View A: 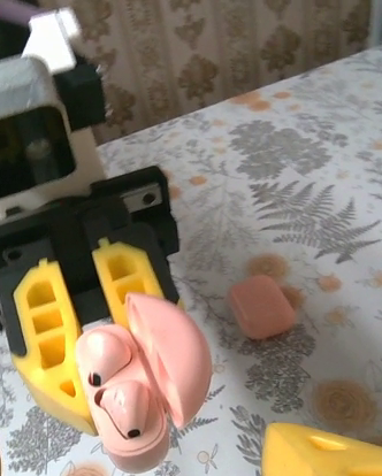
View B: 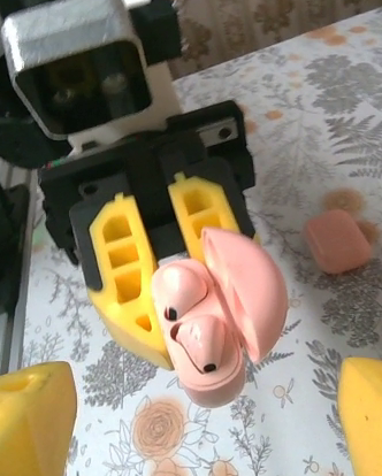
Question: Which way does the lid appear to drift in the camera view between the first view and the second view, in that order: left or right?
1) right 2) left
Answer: 1

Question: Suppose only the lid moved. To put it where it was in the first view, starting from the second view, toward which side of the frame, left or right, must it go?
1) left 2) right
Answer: 1

